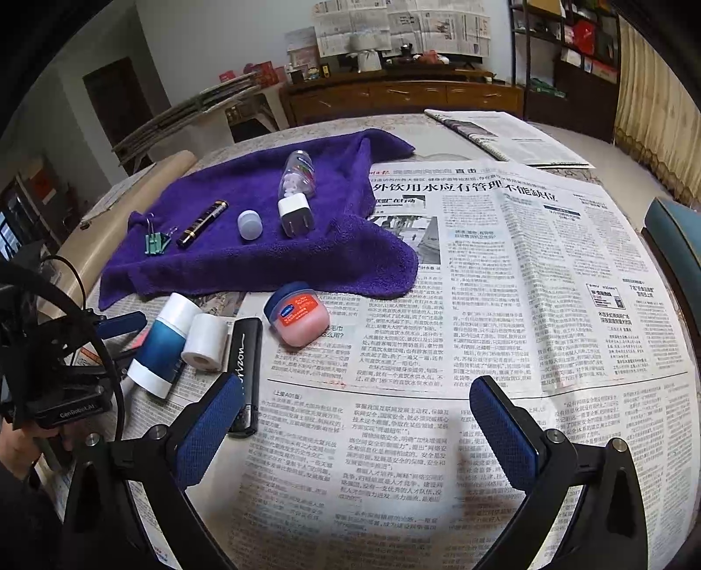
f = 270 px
At which pixel can you see the white roll, and how far away, in centimetres? Answer: column 204, row 342, 15.7 centimeters
Do you have the blue-and-white bottle in sight? Answer: yep
Tell me which of point column 331, row 82 and point column 352, row 411 sits nearer to the lens. Answer: point column 352, row 411
The wooden cabinet @ column 394, row 97 — depth? Answer: about 155.0 centimeters
